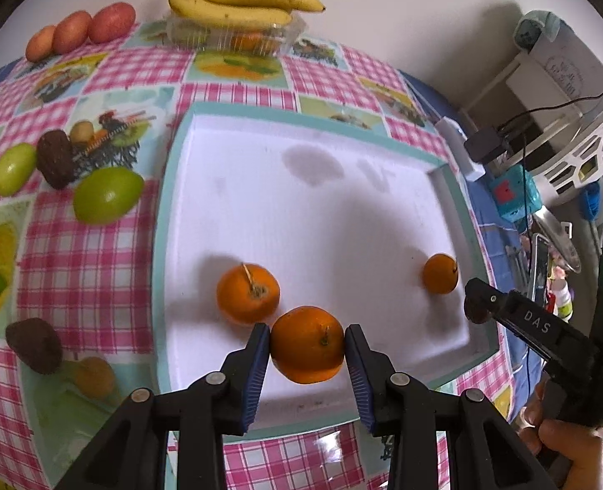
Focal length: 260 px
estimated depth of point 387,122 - 0.296 meters
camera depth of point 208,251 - 0.162 meters
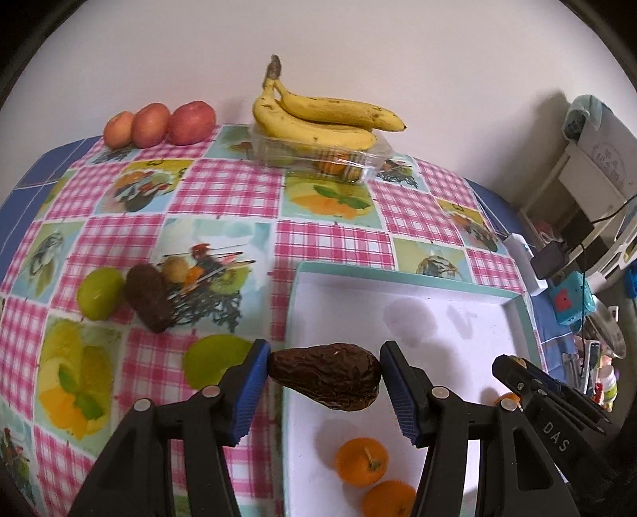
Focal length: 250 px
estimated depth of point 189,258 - 0.203 meters
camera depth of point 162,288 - 0.162 meters
